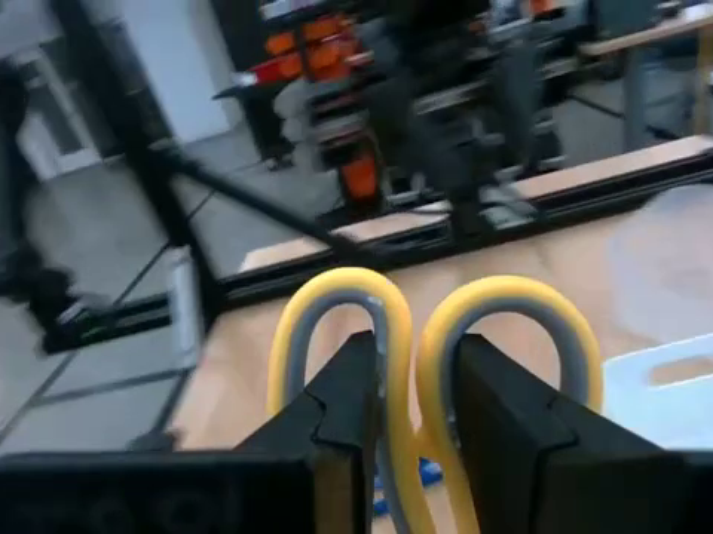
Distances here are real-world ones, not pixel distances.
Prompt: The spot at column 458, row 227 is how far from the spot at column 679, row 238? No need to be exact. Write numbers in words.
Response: ten inches

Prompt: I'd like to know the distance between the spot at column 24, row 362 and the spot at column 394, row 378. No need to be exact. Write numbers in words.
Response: one hundred thirty inches

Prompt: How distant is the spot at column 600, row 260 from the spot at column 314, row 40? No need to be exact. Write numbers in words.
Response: ninety-three inches

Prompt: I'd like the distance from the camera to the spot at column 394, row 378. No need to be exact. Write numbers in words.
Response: four inches

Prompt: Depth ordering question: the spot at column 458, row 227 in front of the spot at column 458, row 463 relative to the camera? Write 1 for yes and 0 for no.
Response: 0

